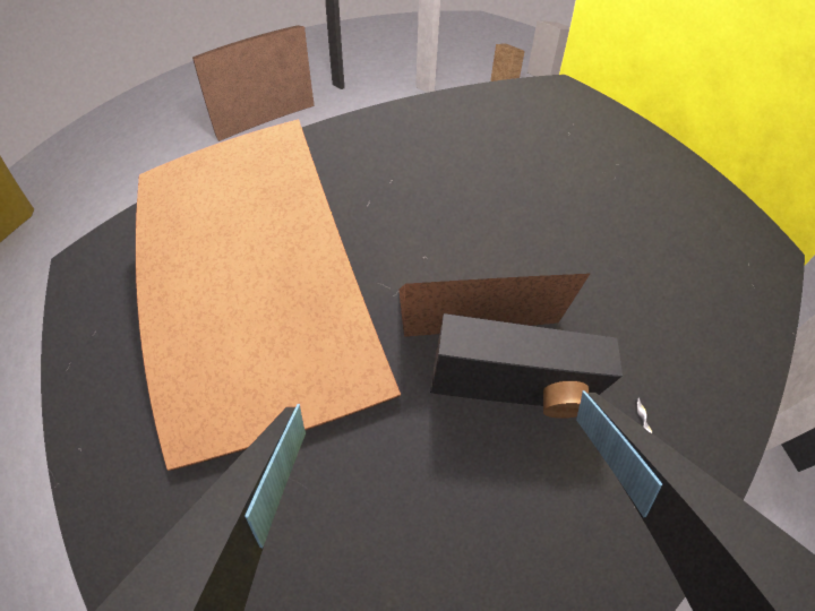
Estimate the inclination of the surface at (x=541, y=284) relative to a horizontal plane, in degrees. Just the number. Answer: 90
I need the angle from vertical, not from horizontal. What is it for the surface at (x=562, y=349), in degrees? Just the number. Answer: 90
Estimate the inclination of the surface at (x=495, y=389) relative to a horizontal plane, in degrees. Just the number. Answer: 90
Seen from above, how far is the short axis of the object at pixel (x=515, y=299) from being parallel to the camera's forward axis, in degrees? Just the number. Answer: 6
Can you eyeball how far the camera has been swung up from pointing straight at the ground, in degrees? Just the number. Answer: 34
